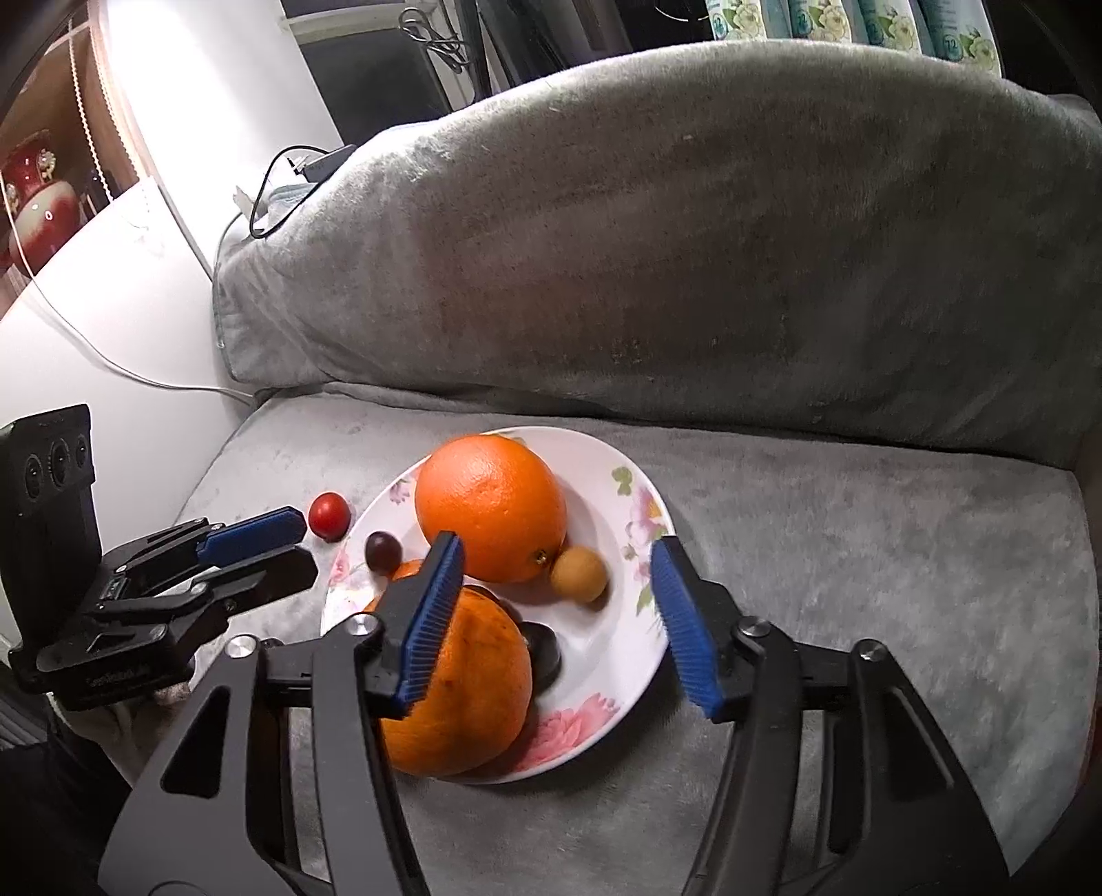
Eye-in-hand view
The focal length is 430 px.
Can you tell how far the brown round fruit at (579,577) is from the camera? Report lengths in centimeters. 16.4 cm
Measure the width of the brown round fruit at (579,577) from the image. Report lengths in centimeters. 2.3 cm
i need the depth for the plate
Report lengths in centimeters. 14.8 cm
